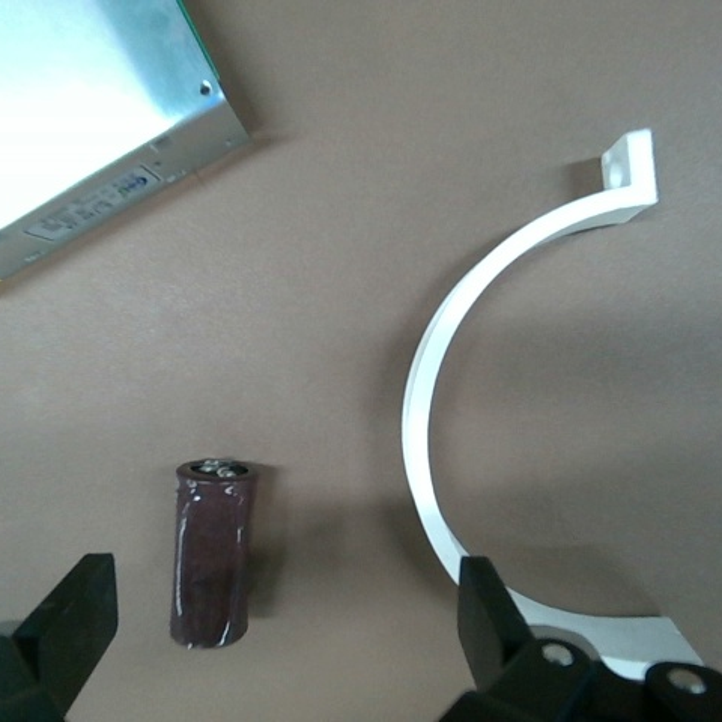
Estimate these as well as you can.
[request] The gripper must shift which way to line up with the dark brown capacitor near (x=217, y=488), left or right?
[reply] left
[request] Distance of the dark brown capacitor from the lens?
[reply] about 20.1 centimeters
[request] To get the dark brown capacitor straight ahead of the gripper, up or down in its camera view?
[reply] up
